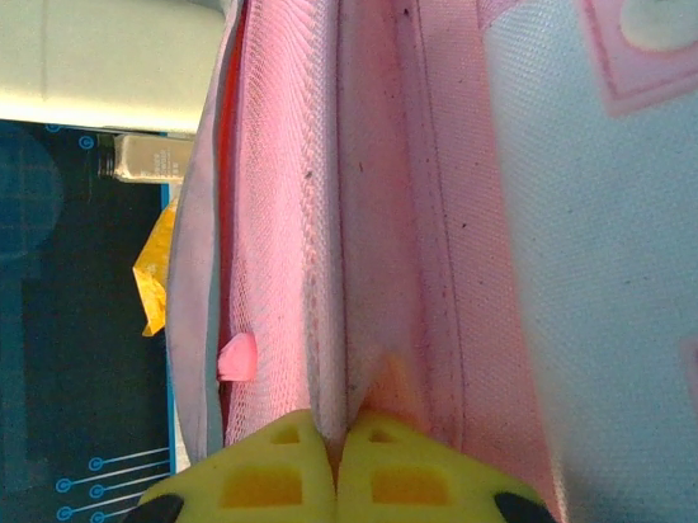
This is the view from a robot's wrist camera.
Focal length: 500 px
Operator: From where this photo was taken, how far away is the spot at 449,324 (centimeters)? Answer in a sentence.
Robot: Relative to the camera, the spot at 449,324 sits at a depth of 11.5 cm.
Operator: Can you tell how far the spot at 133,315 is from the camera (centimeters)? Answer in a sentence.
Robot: In camera coordinates, the spot at 133,315 has a depth of 67.9 cm.
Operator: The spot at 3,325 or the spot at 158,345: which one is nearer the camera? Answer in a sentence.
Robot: Between the spot at 3,325 and the spot at 158,345, the one that comes first in depth is the spot at 3,325.
